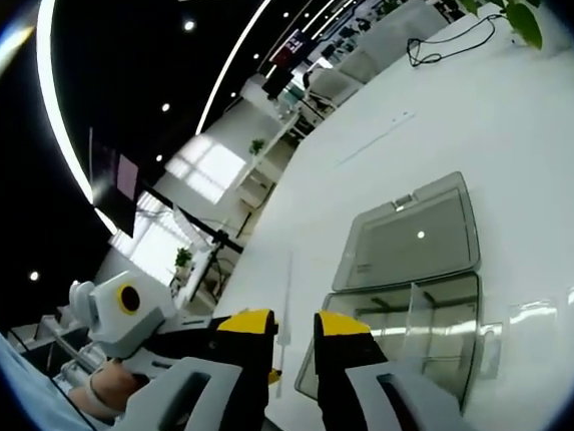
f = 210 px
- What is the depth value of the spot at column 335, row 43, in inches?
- 171.3 inches
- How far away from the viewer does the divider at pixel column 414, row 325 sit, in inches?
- 4.8 inches
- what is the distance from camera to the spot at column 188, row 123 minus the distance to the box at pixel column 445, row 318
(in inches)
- 173.3 inches
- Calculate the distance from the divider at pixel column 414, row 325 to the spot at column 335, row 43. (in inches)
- 258.2 inches
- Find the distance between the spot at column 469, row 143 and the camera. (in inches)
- 7.6 inches
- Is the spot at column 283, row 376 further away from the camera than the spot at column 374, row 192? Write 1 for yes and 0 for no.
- 0
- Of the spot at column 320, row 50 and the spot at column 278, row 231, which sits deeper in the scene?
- The spot at column 320, row 50
